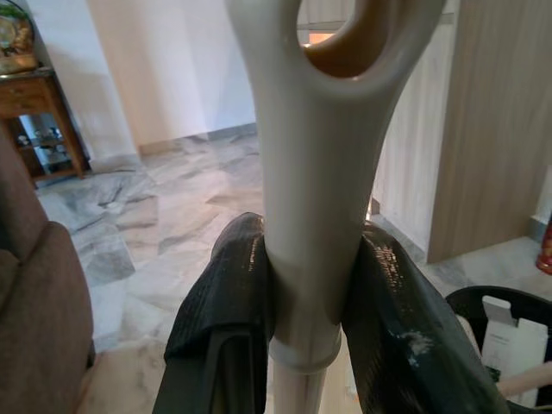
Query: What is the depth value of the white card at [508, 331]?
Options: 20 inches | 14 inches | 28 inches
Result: 28 inches
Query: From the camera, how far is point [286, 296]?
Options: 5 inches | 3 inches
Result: 3 inches
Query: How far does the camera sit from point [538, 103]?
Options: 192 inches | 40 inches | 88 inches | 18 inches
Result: 40 inches
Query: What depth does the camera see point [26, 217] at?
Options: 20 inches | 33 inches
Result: 33 inches
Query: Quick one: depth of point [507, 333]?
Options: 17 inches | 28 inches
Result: 28 inches
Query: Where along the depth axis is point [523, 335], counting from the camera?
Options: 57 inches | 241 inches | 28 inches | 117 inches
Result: 28 inches
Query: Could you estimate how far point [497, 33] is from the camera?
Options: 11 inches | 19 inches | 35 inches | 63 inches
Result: 35 inches
